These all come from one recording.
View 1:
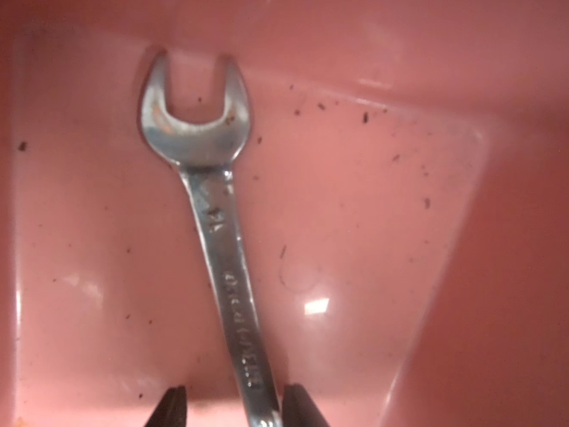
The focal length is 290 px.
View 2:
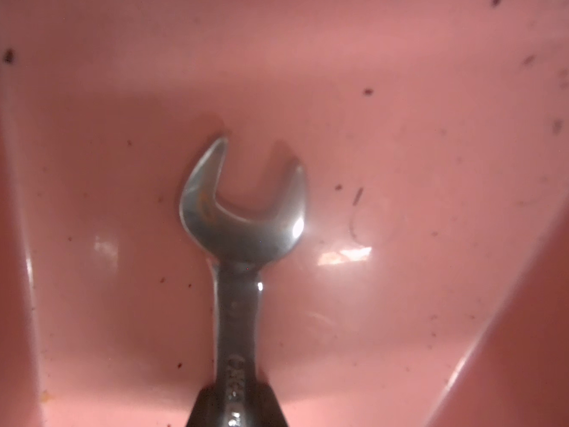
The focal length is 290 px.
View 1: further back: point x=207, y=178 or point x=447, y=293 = point x=447, y=293
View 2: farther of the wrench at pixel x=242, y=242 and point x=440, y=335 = point x=440, y=335
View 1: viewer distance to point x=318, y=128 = 8.2 cm
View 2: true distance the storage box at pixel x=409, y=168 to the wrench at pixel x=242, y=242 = 4.1 cm
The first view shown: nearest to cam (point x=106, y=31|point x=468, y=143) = point x=106, y=31
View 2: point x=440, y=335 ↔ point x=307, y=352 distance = 3.9 cm
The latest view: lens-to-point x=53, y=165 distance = 5.8 cm
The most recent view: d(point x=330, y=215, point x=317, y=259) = 1.2 cm
